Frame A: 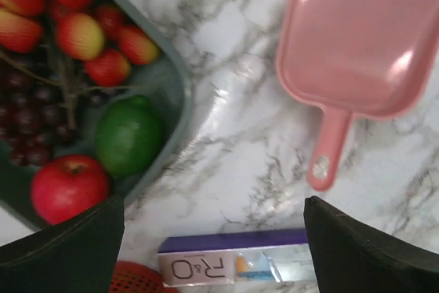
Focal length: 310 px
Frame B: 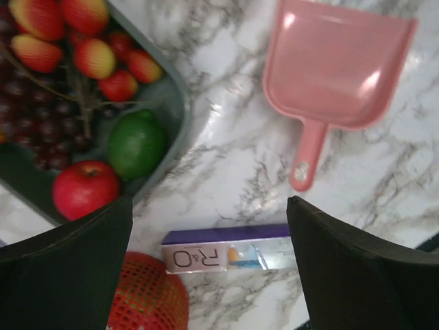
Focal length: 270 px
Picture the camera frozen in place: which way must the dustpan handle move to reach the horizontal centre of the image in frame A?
Left
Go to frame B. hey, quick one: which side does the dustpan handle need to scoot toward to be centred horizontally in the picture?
Left
